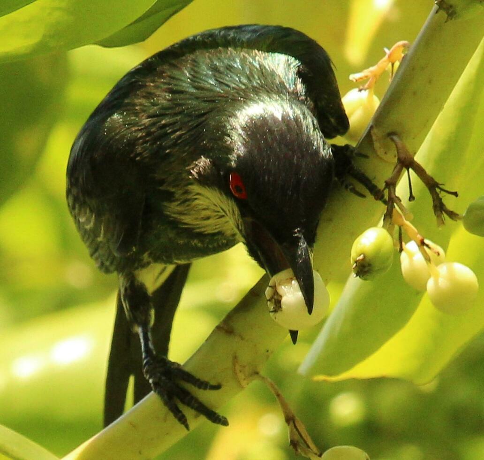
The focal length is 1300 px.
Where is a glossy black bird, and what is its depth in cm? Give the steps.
Position in the image: (203, 182)
Edge pixels: (104, 414), (278, 28)
Span in pixels = √((278 - 104)² + (414 - 28)²) = 423 px
Physical span ≈ 8.5 cm
Depth = focal length · physical span / span in pixels = 1300 · 8.5 / 423 = 26.1 cm
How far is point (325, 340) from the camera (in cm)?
23.6
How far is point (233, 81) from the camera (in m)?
0.26
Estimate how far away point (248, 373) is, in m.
0.21
